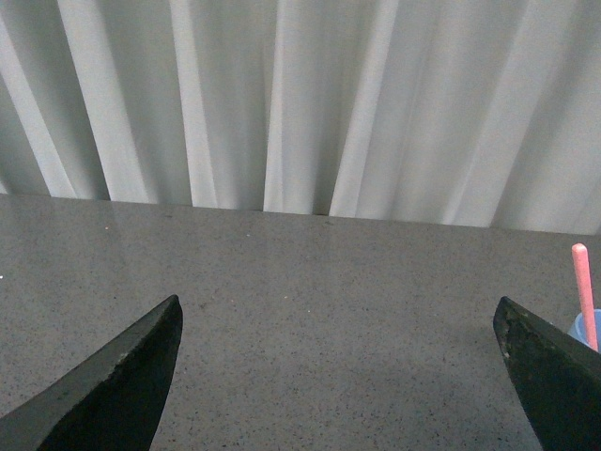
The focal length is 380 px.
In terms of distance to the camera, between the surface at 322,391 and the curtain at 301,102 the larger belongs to the curtain at 301,102.
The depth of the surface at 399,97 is 556 millimeters.
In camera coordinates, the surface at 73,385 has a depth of 66 millimeters.
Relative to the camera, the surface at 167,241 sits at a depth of 597 millimeters.
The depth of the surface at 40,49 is 563 millimeters.
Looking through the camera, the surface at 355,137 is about 578 millimeters away.
